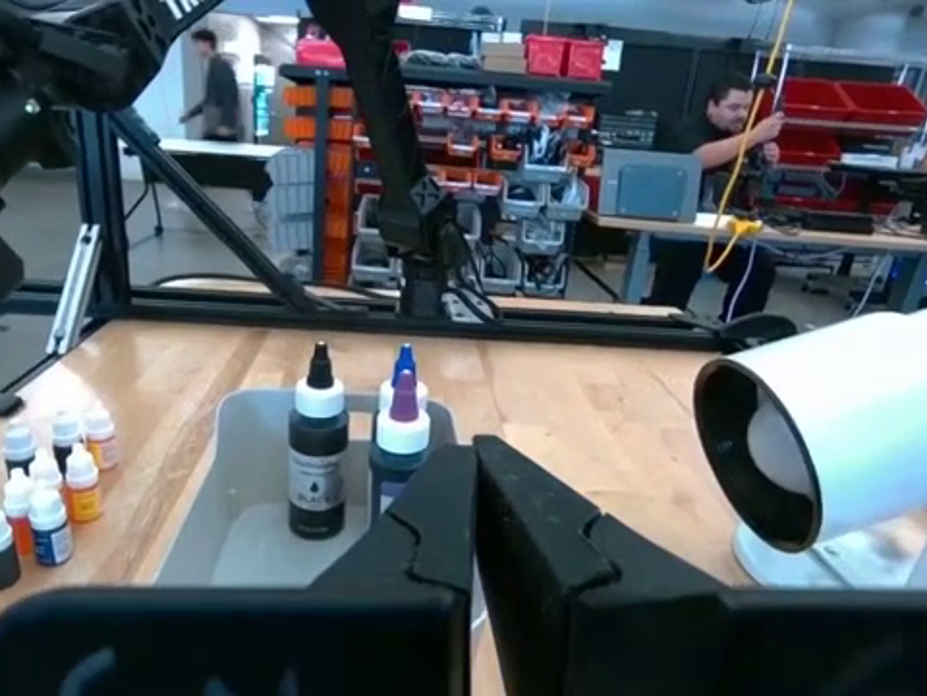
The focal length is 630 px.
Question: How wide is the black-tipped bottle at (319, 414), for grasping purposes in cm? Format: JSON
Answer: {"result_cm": 3.1}

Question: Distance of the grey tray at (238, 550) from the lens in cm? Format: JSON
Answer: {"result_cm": 36.2}

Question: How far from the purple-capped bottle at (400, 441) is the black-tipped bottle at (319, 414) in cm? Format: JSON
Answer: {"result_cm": 5.6}

